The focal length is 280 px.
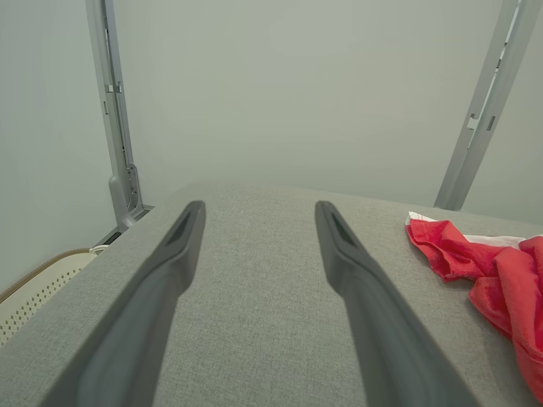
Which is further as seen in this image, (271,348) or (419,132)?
(419,132)

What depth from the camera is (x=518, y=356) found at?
22.8 centimetres

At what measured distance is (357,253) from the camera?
0.273 feet

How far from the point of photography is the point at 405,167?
779mm

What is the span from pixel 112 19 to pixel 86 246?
2.096 ft

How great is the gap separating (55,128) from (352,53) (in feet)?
2.35

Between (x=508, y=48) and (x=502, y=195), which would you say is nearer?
(x=508, y=48)

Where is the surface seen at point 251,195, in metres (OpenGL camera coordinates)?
(-0.037, 0.015, -0.501)

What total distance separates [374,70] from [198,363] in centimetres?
72.2

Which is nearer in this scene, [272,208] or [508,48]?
[272,208]

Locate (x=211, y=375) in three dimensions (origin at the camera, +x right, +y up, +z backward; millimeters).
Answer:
(-48, -140, -223)

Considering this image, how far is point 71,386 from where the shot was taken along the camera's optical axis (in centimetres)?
4.8

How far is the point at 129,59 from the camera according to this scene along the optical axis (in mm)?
755

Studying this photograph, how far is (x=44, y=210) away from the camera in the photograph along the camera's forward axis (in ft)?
1.85

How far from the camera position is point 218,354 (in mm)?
237

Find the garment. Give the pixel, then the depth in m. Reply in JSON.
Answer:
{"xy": [525, 282], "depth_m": 0.248}

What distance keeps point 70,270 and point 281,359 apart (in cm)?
63.9

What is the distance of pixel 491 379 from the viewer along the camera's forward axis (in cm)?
23.6
